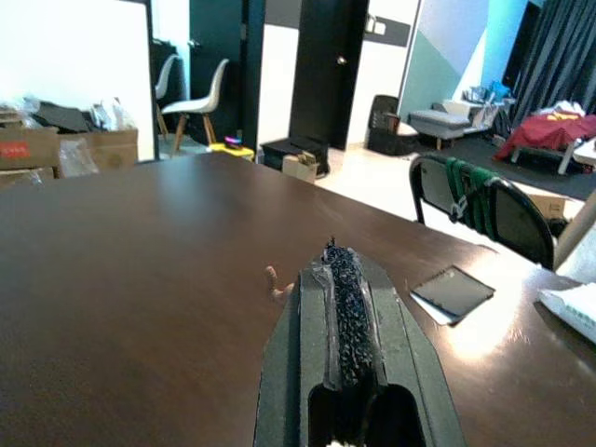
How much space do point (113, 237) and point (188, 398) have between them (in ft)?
0.829

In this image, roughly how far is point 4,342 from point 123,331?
3.29 inches

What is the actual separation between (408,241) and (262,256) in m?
0.202

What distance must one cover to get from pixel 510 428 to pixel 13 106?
67.36 inches

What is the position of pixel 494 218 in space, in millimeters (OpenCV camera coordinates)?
(400, -5, 771)

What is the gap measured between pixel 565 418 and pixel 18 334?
1.379 ft

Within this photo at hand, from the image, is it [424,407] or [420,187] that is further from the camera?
[420,187]

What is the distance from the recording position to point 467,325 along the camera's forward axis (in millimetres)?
362

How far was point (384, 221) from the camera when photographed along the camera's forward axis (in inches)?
22.00

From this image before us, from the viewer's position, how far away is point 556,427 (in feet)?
0.886

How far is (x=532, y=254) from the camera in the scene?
2.363 feet

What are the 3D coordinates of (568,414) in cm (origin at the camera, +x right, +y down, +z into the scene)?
(20.1, 14.4, 28.2)

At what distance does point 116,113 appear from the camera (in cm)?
164.6

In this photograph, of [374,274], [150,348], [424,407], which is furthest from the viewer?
[150,348]

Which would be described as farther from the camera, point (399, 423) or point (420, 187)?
point (420, 187)

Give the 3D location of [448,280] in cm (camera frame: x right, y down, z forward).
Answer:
(16.8, 6.7, 42.5)

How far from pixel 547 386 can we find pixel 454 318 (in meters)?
0.088

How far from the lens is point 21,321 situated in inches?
12.12

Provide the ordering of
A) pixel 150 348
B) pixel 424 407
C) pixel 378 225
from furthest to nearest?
pixel 378 225
pixel 150 348
pixel 424 407

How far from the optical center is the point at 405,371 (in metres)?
0.068

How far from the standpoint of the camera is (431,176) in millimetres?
889

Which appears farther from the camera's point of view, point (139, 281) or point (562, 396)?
point (139, 281)

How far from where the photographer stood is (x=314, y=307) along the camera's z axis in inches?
3.13
